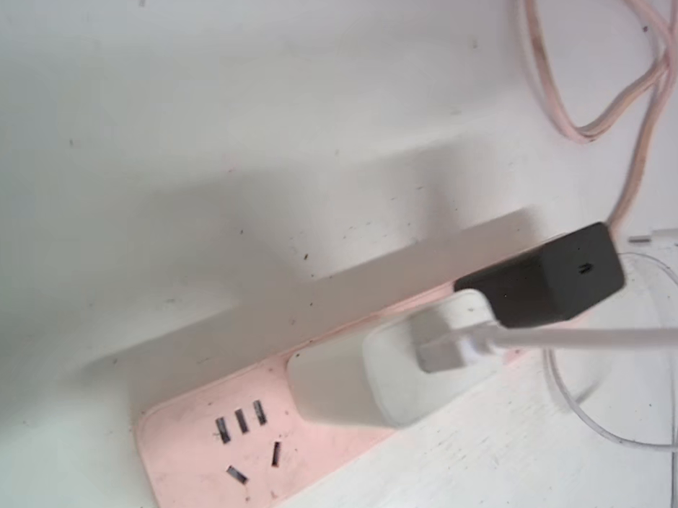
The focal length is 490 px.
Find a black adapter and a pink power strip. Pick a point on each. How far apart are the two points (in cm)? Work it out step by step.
Black adapter: pixel (545, 284), depth ≈ 17.5 cm
Pink power strip: pixel (233, 453), depth ≈ 15.7 cm
Offset across the image ≈ 11.8 cm
Depth offset = 17.5 - 15.7 = 1.8 cm
Straight-line distance = sqrt(offset across the image^2 + depth offset^2) = sqrt(11.8^2 + 1.8^2) = 11.9 cm
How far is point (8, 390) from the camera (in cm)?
15.0
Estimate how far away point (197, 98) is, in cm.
19.4
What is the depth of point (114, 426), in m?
0.164
